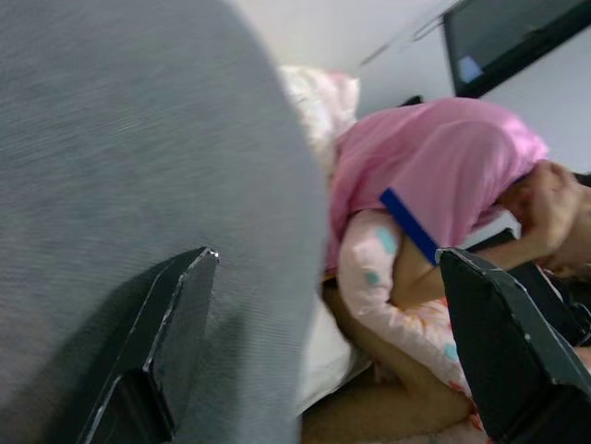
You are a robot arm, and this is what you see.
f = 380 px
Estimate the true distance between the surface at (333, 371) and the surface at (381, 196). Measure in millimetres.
316 mm.

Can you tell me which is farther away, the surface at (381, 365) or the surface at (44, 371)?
The surface at (381, 365).

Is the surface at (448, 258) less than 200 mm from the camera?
Yes.

